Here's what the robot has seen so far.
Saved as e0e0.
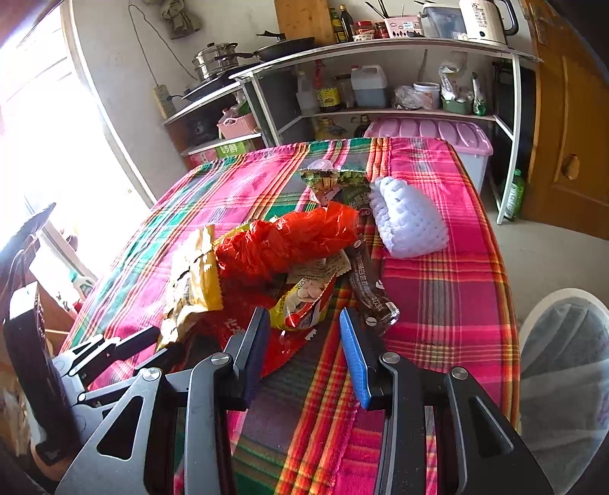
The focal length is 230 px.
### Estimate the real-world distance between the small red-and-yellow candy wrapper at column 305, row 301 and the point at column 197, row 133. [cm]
143.1

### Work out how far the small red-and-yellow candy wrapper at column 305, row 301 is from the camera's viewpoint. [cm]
14.4

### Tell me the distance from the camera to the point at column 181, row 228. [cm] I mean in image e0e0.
33.1

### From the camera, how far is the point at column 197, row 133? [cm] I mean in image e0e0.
116.9

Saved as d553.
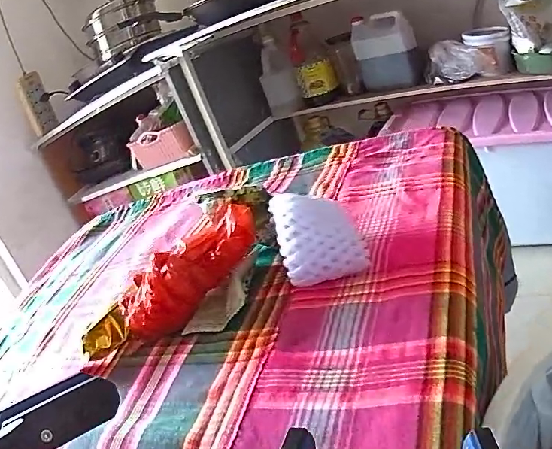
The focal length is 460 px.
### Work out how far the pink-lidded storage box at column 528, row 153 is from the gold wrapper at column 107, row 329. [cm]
87.2

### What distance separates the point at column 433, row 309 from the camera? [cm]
24.1

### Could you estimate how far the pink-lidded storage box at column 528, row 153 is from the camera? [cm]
87.1

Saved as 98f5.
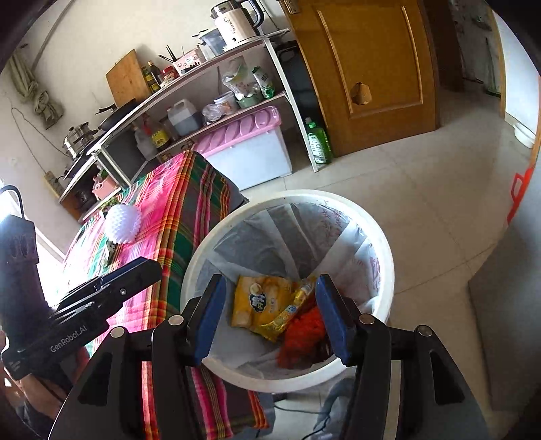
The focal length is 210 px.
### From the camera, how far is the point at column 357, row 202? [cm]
82.6

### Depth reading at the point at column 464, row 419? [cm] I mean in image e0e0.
4.4

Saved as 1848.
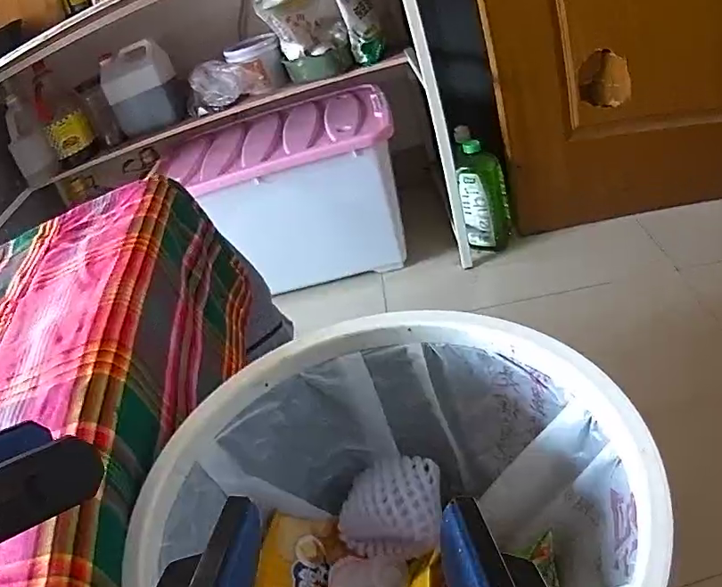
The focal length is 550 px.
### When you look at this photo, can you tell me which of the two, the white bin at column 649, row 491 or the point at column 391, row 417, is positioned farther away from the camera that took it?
point at column 391, row 417

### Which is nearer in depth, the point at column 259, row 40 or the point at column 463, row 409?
point at column 463, row 409

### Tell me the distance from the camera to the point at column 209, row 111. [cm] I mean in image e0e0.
107.4

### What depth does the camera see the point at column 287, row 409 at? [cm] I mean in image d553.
22.1

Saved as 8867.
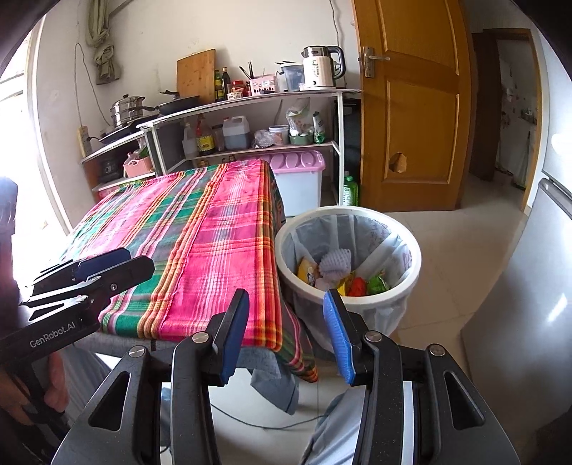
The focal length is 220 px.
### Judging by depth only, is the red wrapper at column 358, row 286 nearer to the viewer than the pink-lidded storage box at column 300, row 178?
yes

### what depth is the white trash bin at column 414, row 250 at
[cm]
30.9

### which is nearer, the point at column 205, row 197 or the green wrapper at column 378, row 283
green wrapper at column 378, row 283

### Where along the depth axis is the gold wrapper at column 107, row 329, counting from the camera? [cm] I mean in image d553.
35.1

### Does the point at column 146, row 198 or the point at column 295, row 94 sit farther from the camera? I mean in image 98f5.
point at column 295, row 94

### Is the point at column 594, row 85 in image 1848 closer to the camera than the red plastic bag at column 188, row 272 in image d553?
no

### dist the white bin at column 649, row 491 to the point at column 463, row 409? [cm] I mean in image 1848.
13.9

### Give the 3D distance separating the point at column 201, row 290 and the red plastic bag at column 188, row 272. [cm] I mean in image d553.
1.6

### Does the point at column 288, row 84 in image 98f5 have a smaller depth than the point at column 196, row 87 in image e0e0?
yes

